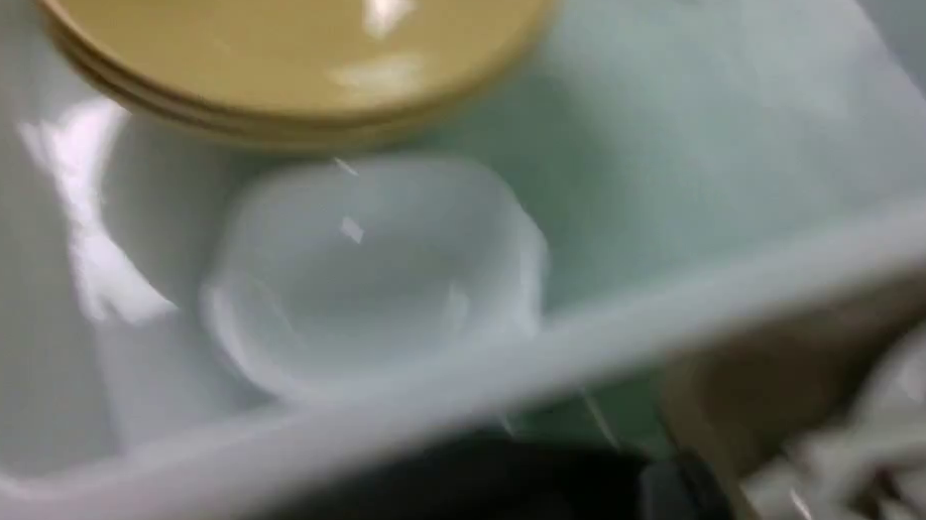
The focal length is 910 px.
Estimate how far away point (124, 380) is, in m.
0.38
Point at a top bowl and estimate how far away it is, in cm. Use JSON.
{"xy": [296, 15], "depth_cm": 42.1}
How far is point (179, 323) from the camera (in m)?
0.40
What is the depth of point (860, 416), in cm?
41.0
